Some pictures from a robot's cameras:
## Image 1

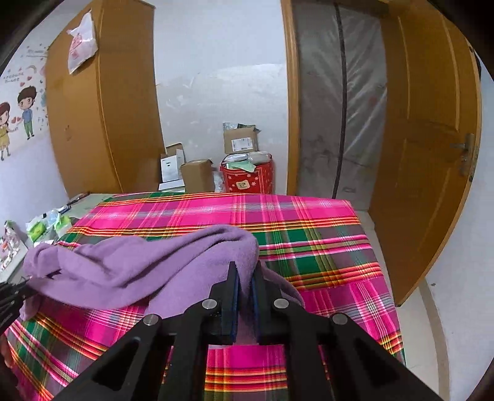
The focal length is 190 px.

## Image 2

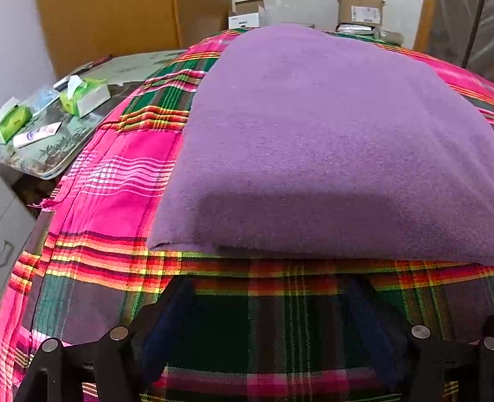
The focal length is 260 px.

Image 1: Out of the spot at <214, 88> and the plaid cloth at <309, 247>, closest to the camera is the plaid cloth at <309, 247>.
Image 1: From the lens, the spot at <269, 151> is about 122.8 centimeters away.
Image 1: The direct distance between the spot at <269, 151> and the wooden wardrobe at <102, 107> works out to 109.0 centimeters.
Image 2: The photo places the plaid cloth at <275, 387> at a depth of 8.8 centimeters.
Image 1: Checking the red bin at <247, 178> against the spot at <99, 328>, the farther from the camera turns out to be the red bin at <247, 178>.
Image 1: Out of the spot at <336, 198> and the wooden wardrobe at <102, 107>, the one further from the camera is the spot at <336, 198>.
